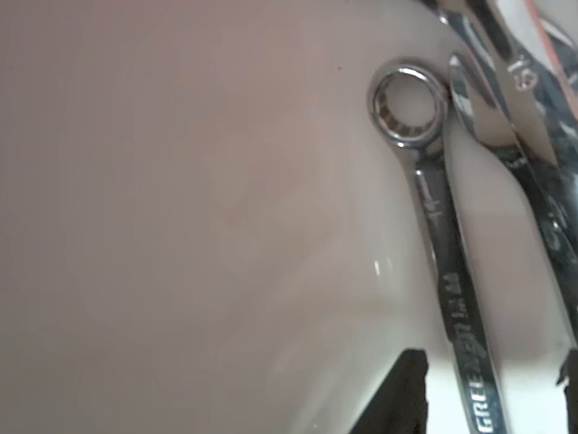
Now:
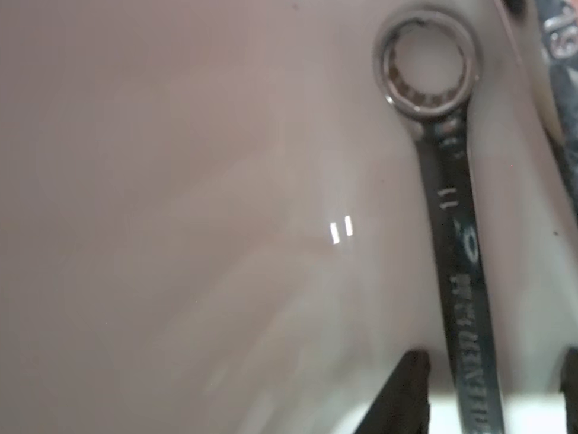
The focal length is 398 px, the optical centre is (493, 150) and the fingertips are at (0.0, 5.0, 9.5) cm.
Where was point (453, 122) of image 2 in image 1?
[433, 146]
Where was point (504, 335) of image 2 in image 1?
[503, 327]
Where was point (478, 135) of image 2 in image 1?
[455, 156]
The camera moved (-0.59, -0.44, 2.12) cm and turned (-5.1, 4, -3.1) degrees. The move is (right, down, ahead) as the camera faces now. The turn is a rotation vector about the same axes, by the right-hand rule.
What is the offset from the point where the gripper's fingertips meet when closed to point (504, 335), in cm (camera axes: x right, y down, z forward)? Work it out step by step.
In image 1: (503, 327)
Lens distortion: small
Corrected for the turn = (503, 327) rotated by (5.1, -4, 3.1) degrees = (467, 286)
Parallax in y = 286 - 335 = -49 px
Pixels from centre = 286 - 150 = 136 px
Depth = (focal length * move down - pixels from centre * move ahead) / parallax = (398 * (-0.44) - 136 * 2.12) / (-49) = (-175.12 - 288.32) / (-49) = -463.44 / (-49) = 9.5 cm
Right of the camera ≈ 0.3 cm
Down from the camera ≈ 4.1 cm
Offset = (right, down, depth) - fingertips = (0.3, 4.1, 9.5) - (0.0, 5.0, 9.5) = (0.3, -0.9, 0.0) cm
Between the fingers? yes
